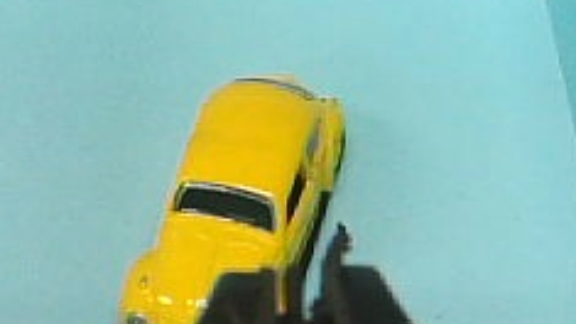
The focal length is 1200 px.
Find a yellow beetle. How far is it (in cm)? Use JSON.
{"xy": [263, 153], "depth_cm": 34.3}
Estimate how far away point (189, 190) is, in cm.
33.8
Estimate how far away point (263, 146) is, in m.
0.345
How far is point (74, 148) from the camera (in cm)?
39.7
